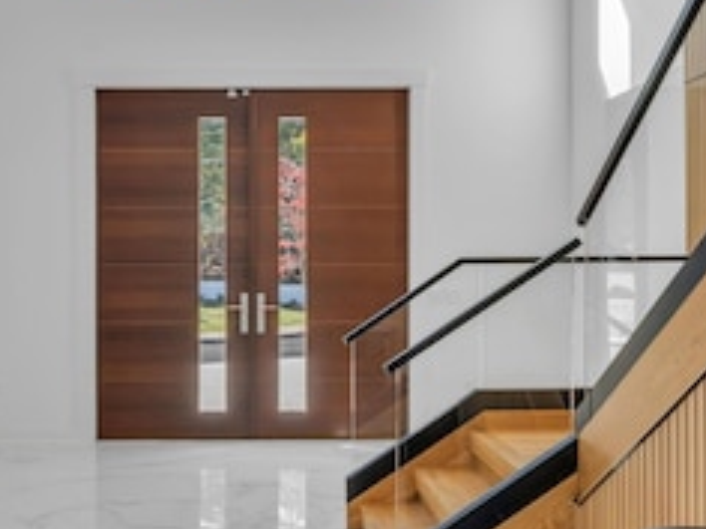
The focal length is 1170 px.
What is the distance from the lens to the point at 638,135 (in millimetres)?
3857

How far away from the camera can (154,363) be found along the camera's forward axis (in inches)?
333

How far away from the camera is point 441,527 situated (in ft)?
13.1

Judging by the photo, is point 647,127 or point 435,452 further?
point 435,452

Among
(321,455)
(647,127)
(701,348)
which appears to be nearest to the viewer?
(701,348)

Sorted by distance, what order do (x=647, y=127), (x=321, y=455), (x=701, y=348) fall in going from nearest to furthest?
(x=701, y=348), (x=647, y=127), (x=321, y=455)

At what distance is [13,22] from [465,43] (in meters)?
3.27

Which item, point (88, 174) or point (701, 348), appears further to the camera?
point (88, 174)

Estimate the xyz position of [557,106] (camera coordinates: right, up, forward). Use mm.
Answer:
(1474, 1156, 8670)

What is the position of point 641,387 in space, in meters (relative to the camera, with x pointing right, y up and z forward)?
(0.83, -0.35, 3.47)

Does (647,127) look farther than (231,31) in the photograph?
No

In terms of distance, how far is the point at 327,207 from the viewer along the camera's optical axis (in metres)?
8.59

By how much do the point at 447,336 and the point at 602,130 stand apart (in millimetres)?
3100

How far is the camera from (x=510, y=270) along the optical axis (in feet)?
21.1

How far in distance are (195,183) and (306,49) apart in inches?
50.1

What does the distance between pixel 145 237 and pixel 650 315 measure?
5557 mm

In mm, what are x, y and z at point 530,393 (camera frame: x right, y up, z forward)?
(790, -578, 5344)

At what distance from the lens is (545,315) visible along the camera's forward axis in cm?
475

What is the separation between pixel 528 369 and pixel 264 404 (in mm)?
3700

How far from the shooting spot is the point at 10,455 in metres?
7.81

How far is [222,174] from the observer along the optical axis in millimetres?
8518

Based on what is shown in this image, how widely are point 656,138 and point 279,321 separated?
16.6 feet

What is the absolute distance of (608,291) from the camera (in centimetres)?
415
